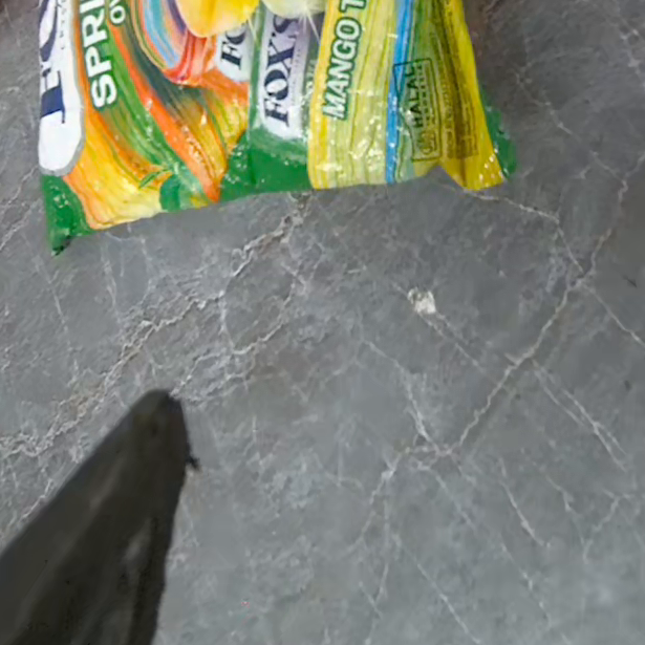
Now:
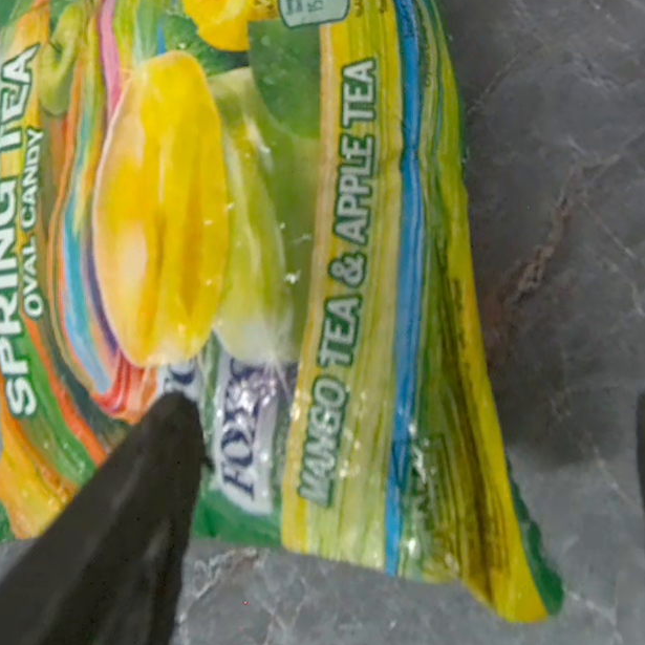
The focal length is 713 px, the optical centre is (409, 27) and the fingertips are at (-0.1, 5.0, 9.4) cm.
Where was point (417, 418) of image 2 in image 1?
[412, 48]
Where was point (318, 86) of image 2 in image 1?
out of view
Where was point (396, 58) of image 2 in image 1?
out of view
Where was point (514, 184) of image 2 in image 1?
out of view
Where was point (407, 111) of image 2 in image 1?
out of view
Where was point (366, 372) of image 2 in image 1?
[375, 13]
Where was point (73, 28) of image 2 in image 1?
out of view
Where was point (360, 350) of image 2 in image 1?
out of view
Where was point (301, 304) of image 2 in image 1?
out of view
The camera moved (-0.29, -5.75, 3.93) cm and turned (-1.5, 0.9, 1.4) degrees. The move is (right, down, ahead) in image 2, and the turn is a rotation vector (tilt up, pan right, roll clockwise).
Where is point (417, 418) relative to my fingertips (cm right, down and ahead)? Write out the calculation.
In image 1: (412, 48)
Lens distortion: small
With the camera's turn undone = (412, 48) rotated by (1.5, -0.9, -1.4) degrees = (401, 29)
Shift in y = 29 - 418 = -389 px
Pixels from centre = 29 - 27 = 2 px
Depth = (focal length × move down - pixels from centre × move ahead) / shift = (713 × (-5.75) - 2 × 3.93) / (-389) = (-4099.75 - 7.86) / (-389) = -4107.61 / (-389) = 10.6 cm
Right of the camera ≈ 0.1 cm
Down from the camera ≈ 5.5 cm
Offset = (right, down, depth) - fingertips = (0.1, 5.5, 10.6) - (-0.1, 5.0, 9.4) = (0.2, 0.5, 1.2) cm
Is that point where the fingertips would close? maybe
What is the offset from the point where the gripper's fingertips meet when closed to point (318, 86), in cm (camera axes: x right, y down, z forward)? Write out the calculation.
In image 1: out of view, so can't triangulate
Depth by eye ≈ 12.1 cm
Right of the camera = (x - centre x) × depth / focal length = (318 - 409) × 12.1 / 713 = -1.5 cm
Down from the camera = (y - centre y) × depth / focal length = (86 - 27) × 12.1 / 713 = 1.0 cm
Offset = (right, down, depth) - fingertips = (-1.5, 1.0, 12.1) - (-0.1, 5.0, 9.4) = (-1.4, -4.0, 2.7) cm
Is that point where the fingertips would close? no
